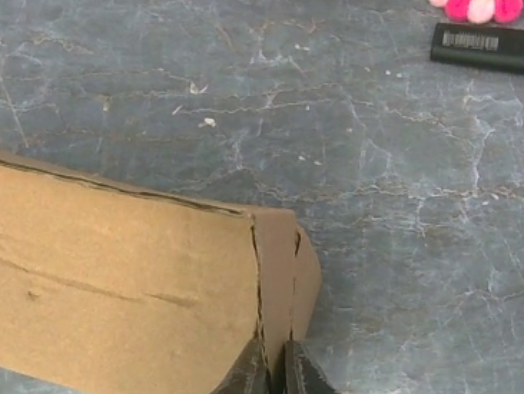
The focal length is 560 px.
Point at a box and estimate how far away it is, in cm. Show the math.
Position in the image: (116, 291)
Edge pixels: (36, 375), (79, 174)
Apparent span = √((79 − 36)² + (375 − 174)²) = 206 px
Actual span ≈ 5.9 cm
Depth = focal length × actual span / apparent span = 560 × 5.9 / 206 = 16.0 cm
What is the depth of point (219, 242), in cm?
15.3
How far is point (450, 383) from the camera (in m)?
0.32
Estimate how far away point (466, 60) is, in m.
0.34
